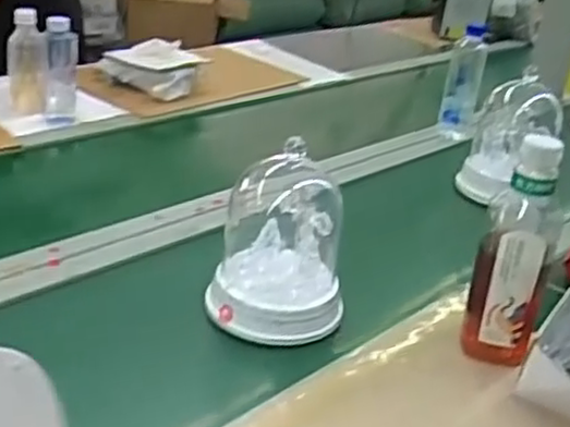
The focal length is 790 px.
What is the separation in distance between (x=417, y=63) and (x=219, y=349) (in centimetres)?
133.2

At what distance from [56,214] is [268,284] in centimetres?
82.1

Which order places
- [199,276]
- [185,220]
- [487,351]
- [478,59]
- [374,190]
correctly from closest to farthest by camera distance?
[487,351] → [199,276] → [185,220] → [478,59] → [374,190]

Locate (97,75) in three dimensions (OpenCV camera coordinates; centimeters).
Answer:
(-39.6, -29.2, 167.5)

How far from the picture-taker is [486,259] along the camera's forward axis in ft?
2.705

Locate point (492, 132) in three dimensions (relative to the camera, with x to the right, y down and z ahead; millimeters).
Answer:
(347, -136, 1315)

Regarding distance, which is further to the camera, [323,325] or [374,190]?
[374,190]

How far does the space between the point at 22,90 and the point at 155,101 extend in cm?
25.4

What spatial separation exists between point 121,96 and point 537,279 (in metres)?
1.009

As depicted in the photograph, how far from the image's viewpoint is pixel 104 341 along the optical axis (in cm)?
90.6

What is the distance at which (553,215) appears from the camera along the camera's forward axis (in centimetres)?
179.1

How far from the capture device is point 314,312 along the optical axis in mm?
880

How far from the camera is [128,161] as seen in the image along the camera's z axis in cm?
160.6

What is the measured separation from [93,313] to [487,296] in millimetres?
442

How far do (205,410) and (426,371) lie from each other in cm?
25.9

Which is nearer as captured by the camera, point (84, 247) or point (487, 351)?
point (487, 351)

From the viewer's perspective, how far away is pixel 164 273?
950 mm

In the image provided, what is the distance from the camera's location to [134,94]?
61.70 inches

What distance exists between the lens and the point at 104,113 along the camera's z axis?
1.497 m

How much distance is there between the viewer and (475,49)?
1.468 m

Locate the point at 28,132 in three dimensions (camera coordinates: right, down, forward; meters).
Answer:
(-0.436, -0.138, 1.349)

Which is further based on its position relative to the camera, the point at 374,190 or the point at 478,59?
the point at 374,190

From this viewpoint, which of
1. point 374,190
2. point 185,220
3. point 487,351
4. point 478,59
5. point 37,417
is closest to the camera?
point 37,417
